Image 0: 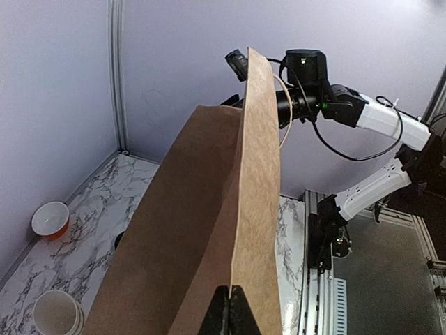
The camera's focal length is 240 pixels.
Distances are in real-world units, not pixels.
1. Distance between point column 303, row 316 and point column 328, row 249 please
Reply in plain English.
In the real scene, point column 303, row 316 and point column 328, row 249 are separated by 8.3 inches, point to point.
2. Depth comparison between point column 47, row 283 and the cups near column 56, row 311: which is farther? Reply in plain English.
Comparing point column 47, row 283 with the cups near column 56, row 311, the object at greater depth is point column 47, row 283.
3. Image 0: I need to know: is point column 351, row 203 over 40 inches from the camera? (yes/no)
No.
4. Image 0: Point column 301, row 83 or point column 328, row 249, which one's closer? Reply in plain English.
Point column 328, row 249 and point column 301, row 83 differ in depth, and the closer of them is point column 301, row 83.
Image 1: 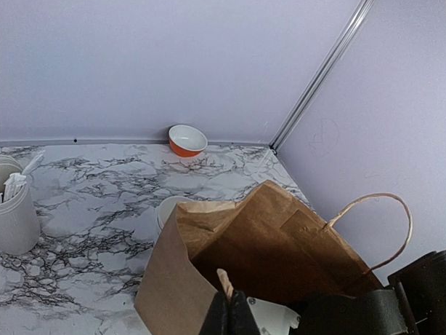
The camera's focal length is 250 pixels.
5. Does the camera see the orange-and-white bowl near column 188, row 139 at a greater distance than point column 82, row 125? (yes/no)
Yes.
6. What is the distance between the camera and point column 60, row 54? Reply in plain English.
The picture puts point column 60, row 54 at a depth of 16.9 inches.
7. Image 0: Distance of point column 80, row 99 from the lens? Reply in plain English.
The estimated depth of point column 80, row 99 from the camera is 23.4 inches.
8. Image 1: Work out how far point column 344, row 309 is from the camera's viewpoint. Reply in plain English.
The depth of point column 344, row 309 is 5.2 inches.
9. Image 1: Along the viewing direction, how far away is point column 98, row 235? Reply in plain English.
Point column 98, row 235 has a depth from the camera of 17.3 inches.
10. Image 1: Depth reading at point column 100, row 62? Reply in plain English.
The distance between the lens and point column 100, row 62 is 19.5 inches.
